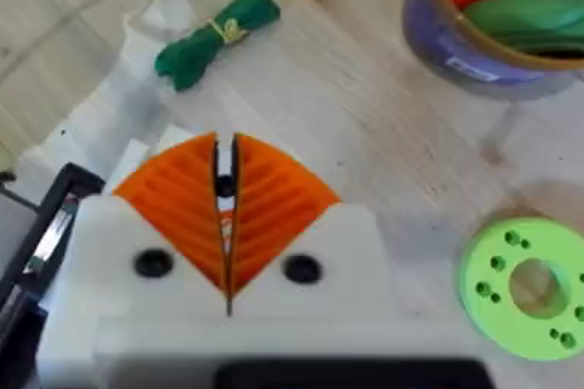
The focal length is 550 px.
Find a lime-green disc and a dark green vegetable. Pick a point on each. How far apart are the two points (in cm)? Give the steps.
Lime-green disc: pixel (539, 288), depth ~ 36.7 cm
Dark green vegetable: pixel (216, 32), depth ~ 39.8 cm
Offset across the image ~ 28.0 cm
Depth offset = 39.8 - 36.7 = 3.1 cm
Total distance = sqrt(offset across the image**2 + depth offset**2) = sqrt(28.0**2 + 3.1**2) = 28.2 cm
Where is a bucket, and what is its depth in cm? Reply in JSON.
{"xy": [433, 18], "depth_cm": 33.4}
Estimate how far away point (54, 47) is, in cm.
43.0
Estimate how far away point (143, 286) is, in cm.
11.2
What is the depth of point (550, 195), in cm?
37.7
